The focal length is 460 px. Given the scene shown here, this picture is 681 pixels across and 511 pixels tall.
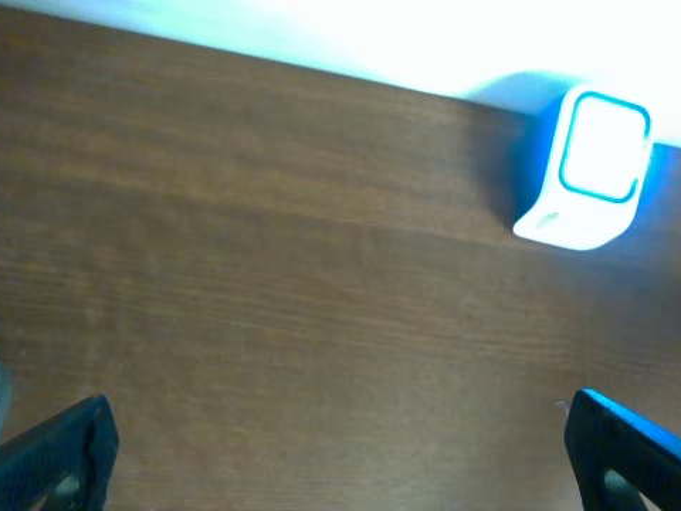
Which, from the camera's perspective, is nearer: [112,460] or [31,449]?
[31,449]

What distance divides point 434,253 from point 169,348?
9.28 inches

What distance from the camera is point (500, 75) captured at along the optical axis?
1.413 ft

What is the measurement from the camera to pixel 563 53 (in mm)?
395

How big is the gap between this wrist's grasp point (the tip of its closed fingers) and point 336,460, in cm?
28.5

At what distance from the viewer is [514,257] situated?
42.6cm

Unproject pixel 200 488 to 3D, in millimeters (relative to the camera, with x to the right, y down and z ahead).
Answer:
(-101, 169, 332)

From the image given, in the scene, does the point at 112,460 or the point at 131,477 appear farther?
the point at 131,477

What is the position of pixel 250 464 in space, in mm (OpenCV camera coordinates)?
(-67, 156, 342)

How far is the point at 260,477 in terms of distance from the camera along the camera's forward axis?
0.34 metres

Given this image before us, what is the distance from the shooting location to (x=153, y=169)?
38.9 centimetres

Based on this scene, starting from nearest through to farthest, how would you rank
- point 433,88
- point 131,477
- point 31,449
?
point 31,449, point 131,477, point 433,88

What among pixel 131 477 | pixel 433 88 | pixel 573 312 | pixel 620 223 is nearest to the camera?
pixel 131 477

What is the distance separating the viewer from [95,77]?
1.320ft

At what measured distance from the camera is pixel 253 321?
0.37 m

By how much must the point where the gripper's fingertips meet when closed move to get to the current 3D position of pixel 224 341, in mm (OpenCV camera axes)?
(-91, 33, 267)

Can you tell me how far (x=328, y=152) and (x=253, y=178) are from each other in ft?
0.24

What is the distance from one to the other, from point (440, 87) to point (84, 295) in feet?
1.21

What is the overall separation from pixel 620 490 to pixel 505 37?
1.287ft

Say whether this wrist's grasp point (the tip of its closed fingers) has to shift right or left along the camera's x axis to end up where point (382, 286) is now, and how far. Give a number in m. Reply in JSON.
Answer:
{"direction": "right", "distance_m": 0.036}

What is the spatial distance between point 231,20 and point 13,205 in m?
0.24

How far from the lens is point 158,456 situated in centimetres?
33.2

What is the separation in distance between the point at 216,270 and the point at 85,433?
0.969ft

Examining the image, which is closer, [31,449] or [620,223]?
[31,449]

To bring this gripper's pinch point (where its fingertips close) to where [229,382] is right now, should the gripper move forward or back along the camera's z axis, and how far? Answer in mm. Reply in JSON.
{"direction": "forward", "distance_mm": 259}

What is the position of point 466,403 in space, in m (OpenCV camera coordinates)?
(0.105, 0.124, 0.382)

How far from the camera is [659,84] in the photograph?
0.41 m
